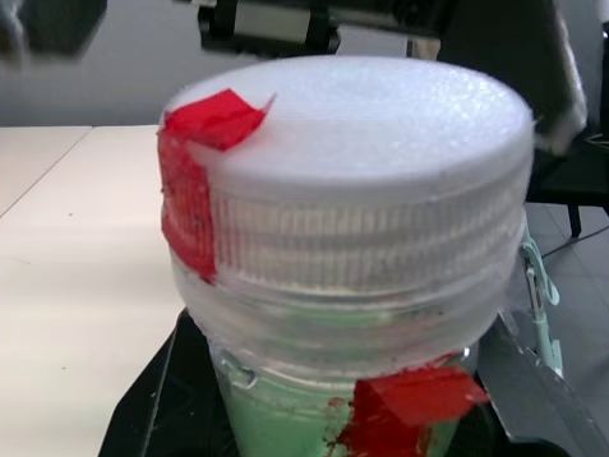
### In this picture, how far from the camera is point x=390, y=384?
55 mm

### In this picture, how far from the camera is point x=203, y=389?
62 mm

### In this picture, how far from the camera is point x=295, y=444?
59 mm

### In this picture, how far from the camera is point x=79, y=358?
285 mm

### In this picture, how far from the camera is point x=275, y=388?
57 mm

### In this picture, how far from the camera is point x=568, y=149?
70 mm

